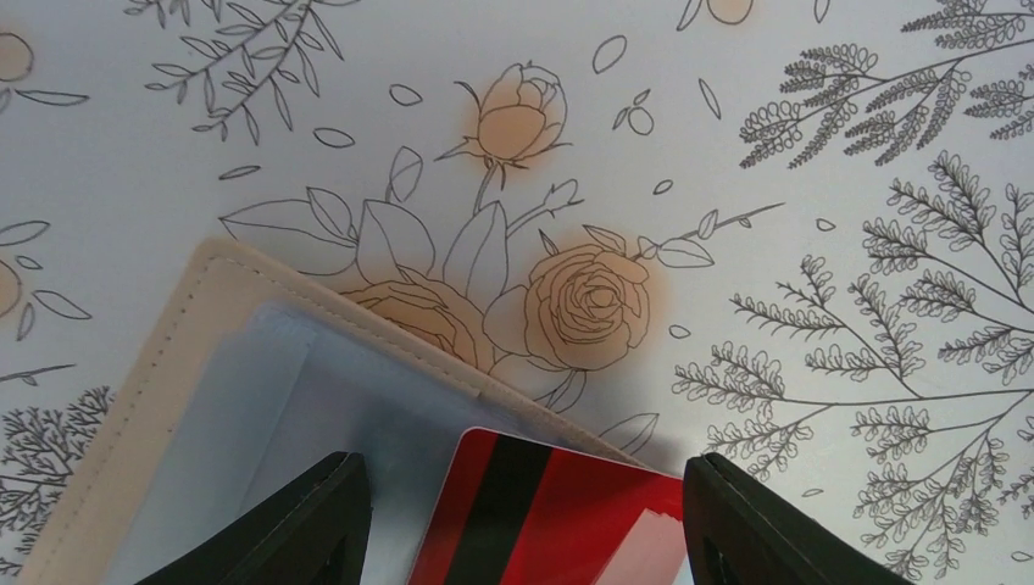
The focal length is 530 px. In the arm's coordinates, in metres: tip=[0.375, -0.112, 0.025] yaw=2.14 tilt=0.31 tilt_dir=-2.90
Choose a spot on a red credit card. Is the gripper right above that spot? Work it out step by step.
Red credit card: at (544, 505)
Spot straight below the gripper: (522, 450)
Offset right in the picture ≈ 0.005 m
Offset up in the picture ≈ -0.013 m
Picture right, in the arm's axes = (cos(yaw), sin(yaw)) = (cos(2.14), sin(2.14)) = (-0.539, 0.842)
Picture up, in the arm's axes = (-sin(yaw), cos(yaw)) = (-0.842, -0.539)
Move = offset right × picture right + offset up × picture up = 0.005 × (-0.539, 0.842) + (-0.013) × (-0.842, -0.539) = (0.008, 0.011) m
New position = tip + move = (0.375, -0.112) + (0.008, 0.011) = (0.383, -0.101) m
Length of the move = √(0.008² + 0.011²) = 0.014 m
Lined up (within 0.02 m)? 0.014 < 0.02, so yes
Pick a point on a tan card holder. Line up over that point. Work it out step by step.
Tan card holder: at (234, 280)
Spot straight below the gripper: (522, 450)
Offset right in the picture ≈ -0.054 m
Offset up in the picture ≈ 0.036 m
Picture right, in the arm's axes = (cos(yaw), sin(yaw)) = (cos(2.14), sin(2.14)) = (-0.539, 0.842)
Picture up, in the arm's axes = (-sin(yaw), cos(yaw)) = (-0.842, -0.539)
Move = offset right × picture right + offset up × picture up = -0.054 × (-0.539, 0.842) + 0.036 × (-0.842, -0.539) = (-0.001, -0.065) m
New position = tip + move = (0.375, -0.112) + (-0.001, -0.065) = (0.374, -0.177) m
Length of the move = √((-0.001)² + (-0.065)²) = 0.065 m
Lined up before the move (within 0.02 m)? 0.065 ≥ 0.02, so no
